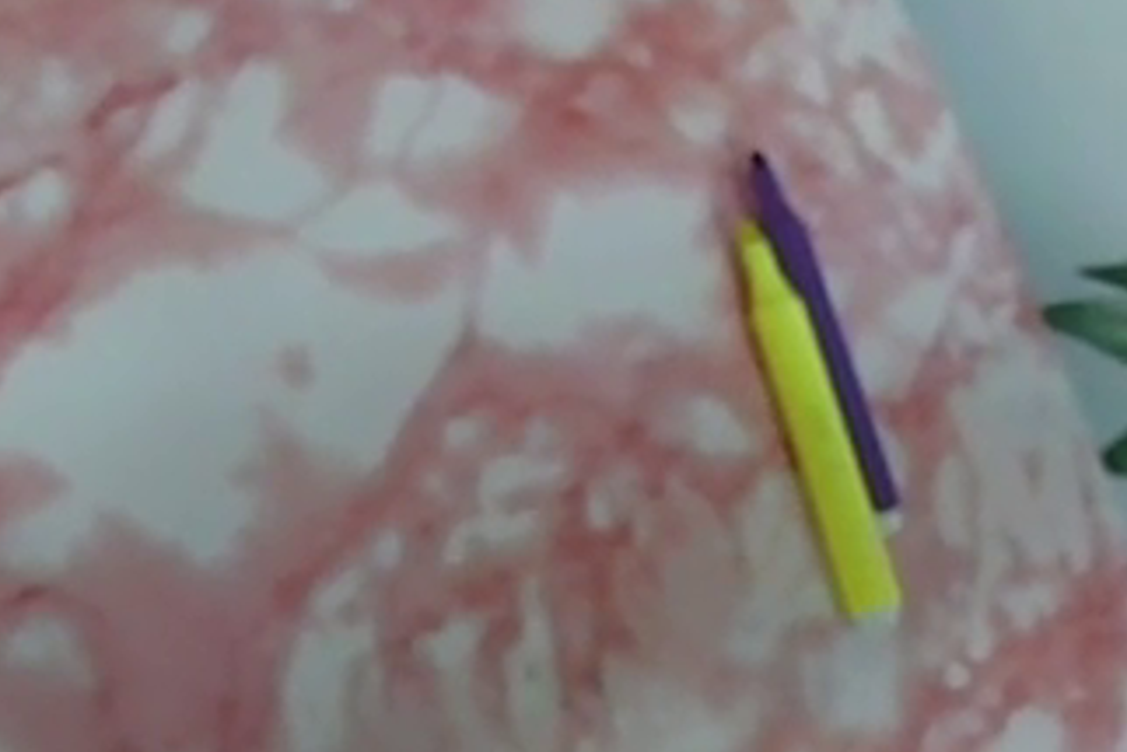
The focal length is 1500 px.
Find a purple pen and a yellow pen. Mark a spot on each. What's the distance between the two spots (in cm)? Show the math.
Purple pen: pixel (775, 215), depth ≈ 43.8 cm
Yellow pen: pixel (855, 554), depth ≈ 42.3 cm
Difference across the image ≈ 10.3 cm
Depth difference = 43.8 - 42.3 = 1.5 cm
Straight-line distance = sqrt(difference across the image^2 + depth difference^2) = sqrt(10.3^2 + 1.5^2) = 10.4 cm
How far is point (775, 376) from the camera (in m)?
0.427
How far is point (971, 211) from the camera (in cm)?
57.9
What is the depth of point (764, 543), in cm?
40.7
